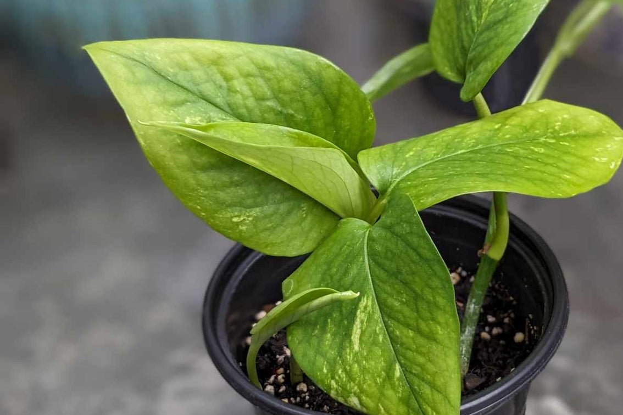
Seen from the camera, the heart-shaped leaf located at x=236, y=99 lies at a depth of 40.9 cm.
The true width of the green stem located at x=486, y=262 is 0.6 cm.
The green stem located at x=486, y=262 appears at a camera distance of 44.7 cm.
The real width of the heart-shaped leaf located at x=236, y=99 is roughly 5.2 cm.
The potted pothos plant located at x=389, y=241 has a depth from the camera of 39.9 cm.
